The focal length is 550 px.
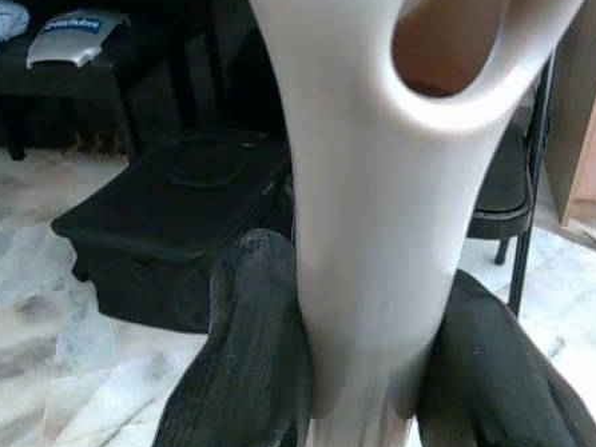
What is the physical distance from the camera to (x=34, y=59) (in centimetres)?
117.8

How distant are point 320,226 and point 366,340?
0.059 ft

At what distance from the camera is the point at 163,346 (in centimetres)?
109.1

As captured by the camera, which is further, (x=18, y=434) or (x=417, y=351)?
(x=18, y=434)

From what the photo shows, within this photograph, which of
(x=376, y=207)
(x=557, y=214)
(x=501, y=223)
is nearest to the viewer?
(x=376, y=207)

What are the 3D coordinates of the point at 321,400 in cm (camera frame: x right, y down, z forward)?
(0.4, 2.8, 8.6)

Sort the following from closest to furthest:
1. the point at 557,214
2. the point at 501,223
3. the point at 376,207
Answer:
the point at 376,207 → the point at 501,223 → the point at 557,214

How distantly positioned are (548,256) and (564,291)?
4.56 inches

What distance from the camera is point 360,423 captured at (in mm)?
87

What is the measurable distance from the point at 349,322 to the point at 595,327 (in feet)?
3.790

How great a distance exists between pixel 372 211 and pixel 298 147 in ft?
0.043

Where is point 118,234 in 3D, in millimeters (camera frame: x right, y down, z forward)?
(-331, 20, 1012)

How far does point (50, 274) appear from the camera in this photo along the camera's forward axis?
129.8cm

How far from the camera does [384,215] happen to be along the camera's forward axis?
0.061 metres

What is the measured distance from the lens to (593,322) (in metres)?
1.059

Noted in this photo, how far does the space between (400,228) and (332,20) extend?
0.085 ft

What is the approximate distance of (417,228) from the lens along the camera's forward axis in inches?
2.46

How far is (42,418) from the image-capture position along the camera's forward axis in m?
0.972

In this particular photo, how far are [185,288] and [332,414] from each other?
0.970 meters

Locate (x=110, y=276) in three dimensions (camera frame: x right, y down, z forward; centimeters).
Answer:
(-37.1, 10.6, 108.2)

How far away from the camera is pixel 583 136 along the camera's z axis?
1.197m

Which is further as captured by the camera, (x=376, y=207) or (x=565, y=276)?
(x=565, y=276)

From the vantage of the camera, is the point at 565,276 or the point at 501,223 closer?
the point at 501,223
